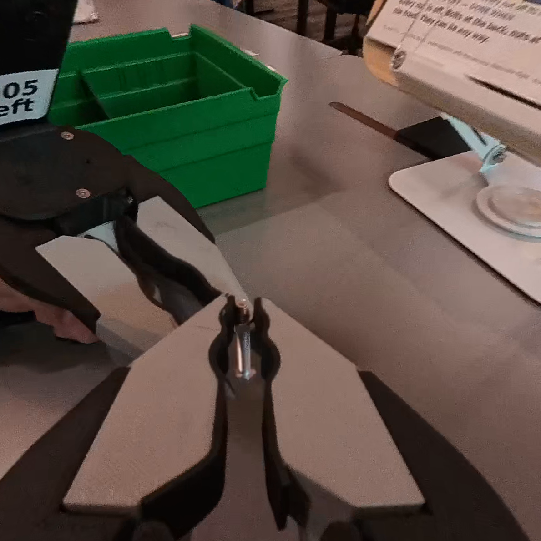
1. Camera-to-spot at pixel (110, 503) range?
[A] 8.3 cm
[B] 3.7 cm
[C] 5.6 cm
[C]
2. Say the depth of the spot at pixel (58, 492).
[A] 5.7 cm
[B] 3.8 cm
[A]
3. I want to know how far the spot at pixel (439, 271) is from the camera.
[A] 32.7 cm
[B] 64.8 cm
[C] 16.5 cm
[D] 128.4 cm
[A]
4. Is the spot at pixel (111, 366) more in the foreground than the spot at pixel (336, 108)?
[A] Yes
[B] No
[A]
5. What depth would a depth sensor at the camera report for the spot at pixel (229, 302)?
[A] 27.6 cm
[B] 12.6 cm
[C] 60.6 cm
[B]
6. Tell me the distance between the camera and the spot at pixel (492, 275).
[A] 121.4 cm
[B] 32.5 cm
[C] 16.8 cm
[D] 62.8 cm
[B]
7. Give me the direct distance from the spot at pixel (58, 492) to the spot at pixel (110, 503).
1.0 cm.
